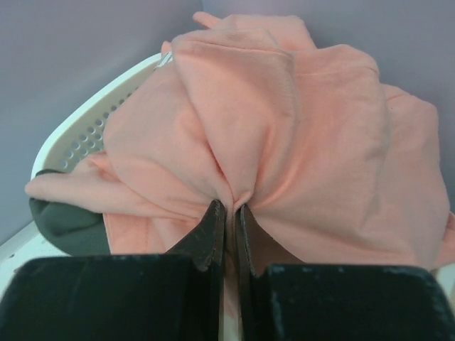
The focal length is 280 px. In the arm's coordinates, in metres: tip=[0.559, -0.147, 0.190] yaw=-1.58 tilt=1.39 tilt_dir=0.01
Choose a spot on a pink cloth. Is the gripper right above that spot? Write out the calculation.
Pink cloth: pixel (281, 124)
Where the gripper would land: (230, 208)
Error right in the image: about 0.029 m
Error up in the image: about 0.030 m
Image right, in the arm's axes = (cos(yaw), sin(yaw)) = (cos(-1.58), sin(-1.58)) = (-0.009, -1.000)
Image up, in the arm's axes = (-sin(yaw), cos(yaw)) = (1.000, -0.009)
Move = error right * image right + error up * image up = 0.029 * (-0.009, -1.000) + 0.030 * (1.000, -0.009) = (0.030, -0.029) m
New position = tip + move = (0.559, -0.147) + (0.030, -0.029) = (0.589, -0.176) m
Distance to move = sqrt(0.030^2 + (-0.029)^2) = 0.042 m
Lined up (within 0.02 m)? 0.042 >= 0.02, so no
